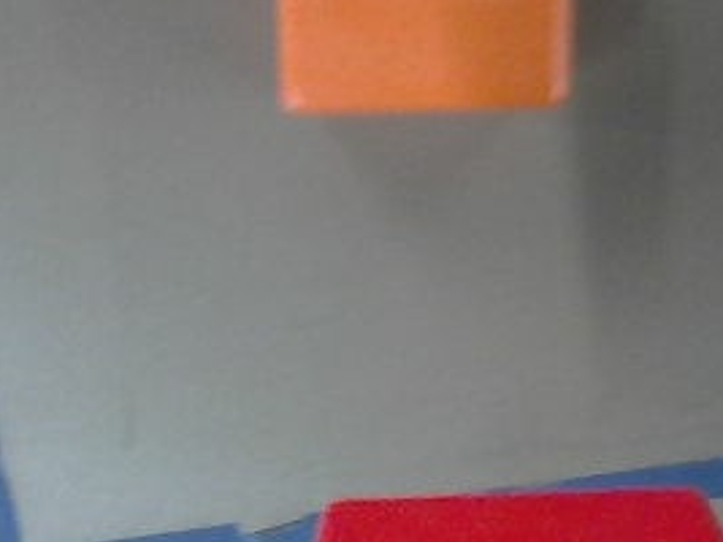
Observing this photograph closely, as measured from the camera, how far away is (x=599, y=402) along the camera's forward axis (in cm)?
28.0

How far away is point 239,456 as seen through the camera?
0.932 ft

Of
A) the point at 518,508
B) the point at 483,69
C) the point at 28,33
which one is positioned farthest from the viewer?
the point at 28,33

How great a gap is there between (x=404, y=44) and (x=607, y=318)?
8.9 centimetres

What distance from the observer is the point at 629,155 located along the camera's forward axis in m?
0.27

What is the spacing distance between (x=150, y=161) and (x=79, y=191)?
1.6 cm

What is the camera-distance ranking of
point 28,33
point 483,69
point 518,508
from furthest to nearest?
point 28,33 > point 483,69 > point 518,508

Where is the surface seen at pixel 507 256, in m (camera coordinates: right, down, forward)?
(0.032, -0.003, 0.275)

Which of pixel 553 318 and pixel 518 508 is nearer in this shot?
pixel 518 508

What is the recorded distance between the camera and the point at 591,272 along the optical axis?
275 millimetres

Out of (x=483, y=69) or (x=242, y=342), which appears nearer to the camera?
(x=483, y=69)

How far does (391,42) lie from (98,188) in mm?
84

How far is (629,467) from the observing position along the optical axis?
0.28m

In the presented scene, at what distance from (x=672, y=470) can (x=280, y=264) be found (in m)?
0.10

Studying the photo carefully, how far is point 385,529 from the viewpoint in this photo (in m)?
0.15

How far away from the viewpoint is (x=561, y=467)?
0.28 meters

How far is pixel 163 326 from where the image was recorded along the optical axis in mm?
279

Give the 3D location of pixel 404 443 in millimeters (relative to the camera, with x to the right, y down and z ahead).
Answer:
(10, 39, 283)

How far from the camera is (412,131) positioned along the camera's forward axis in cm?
27.0

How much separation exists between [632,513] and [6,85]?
0.17 m

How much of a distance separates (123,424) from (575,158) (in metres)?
0.12

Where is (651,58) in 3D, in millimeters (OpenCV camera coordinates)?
(61, -44, 267)
